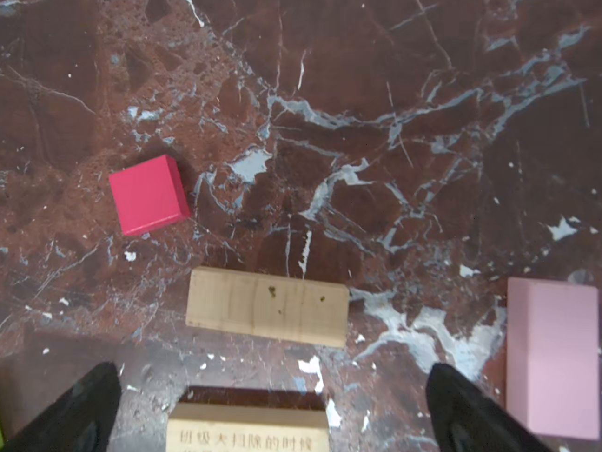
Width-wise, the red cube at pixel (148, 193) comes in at three centimetres.
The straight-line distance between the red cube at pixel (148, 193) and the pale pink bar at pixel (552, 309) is nineteen centimetres.
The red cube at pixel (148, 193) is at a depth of fifteen centimetres.
